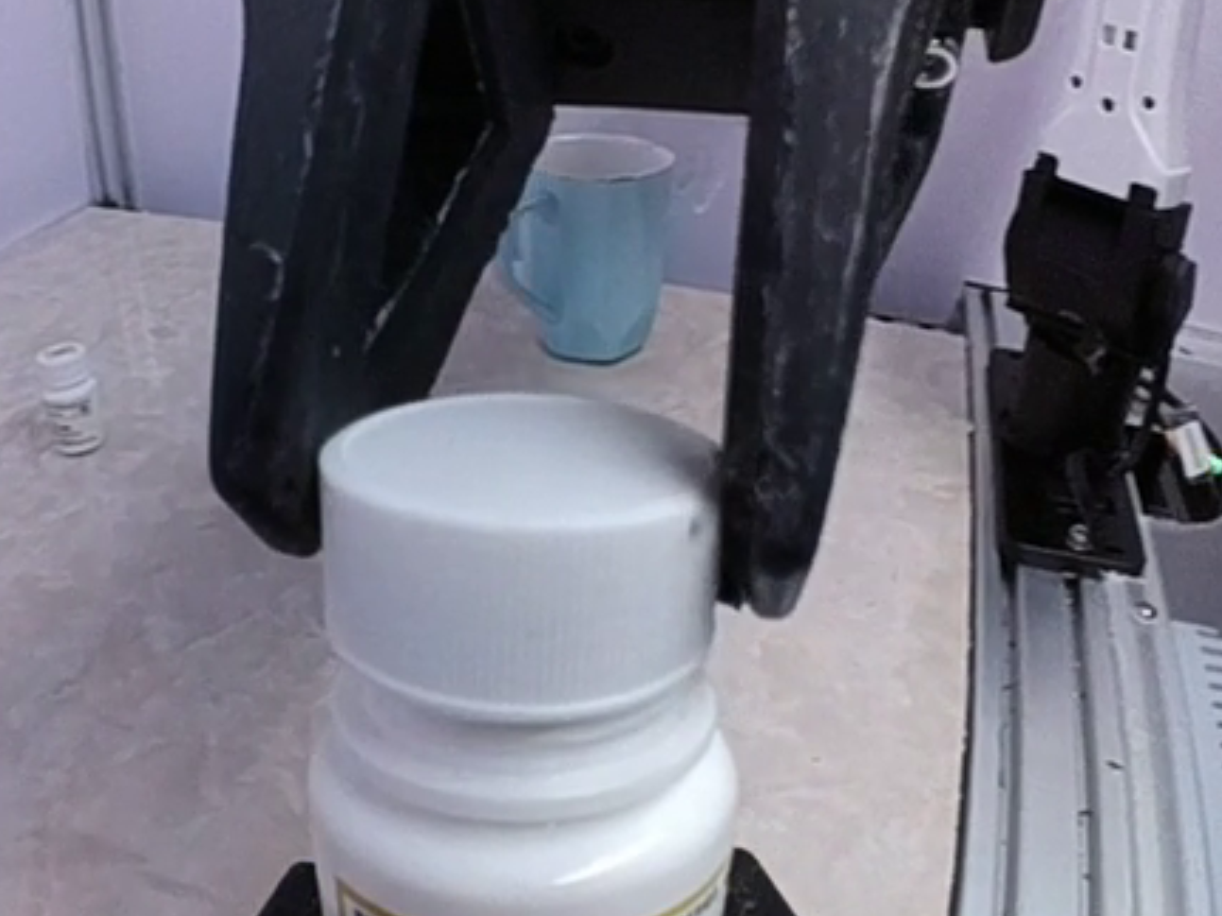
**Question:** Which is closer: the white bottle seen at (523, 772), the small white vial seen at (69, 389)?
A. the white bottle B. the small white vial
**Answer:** A

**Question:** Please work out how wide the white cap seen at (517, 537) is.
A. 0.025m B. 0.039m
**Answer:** A

